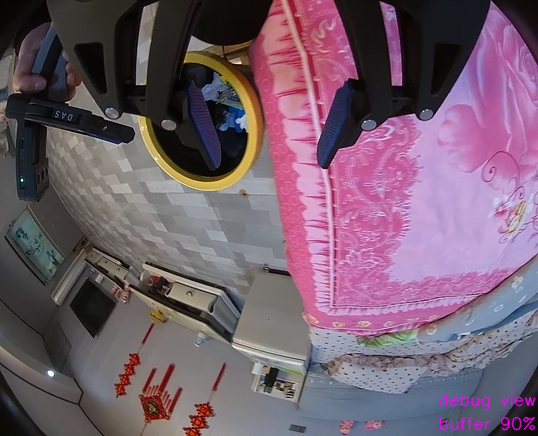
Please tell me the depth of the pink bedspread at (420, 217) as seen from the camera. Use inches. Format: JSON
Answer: {"value_in": 9.9}
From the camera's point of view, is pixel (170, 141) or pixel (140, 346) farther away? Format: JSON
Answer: {"value": "pixel (140, 346)"}
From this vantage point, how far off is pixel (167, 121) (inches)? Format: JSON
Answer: {"value_in": 2.8}
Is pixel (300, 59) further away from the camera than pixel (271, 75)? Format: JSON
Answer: {"value": false}
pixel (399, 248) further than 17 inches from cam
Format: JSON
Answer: {"value": false}
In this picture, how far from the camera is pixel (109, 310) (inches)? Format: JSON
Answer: {"value_in": 101.2}
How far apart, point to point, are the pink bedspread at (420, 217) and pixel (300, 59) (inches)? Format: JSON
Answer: {"value_in": 10.6}
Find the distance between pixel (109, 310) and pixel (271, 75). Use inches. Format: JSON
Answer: {"value_in": 161.0}
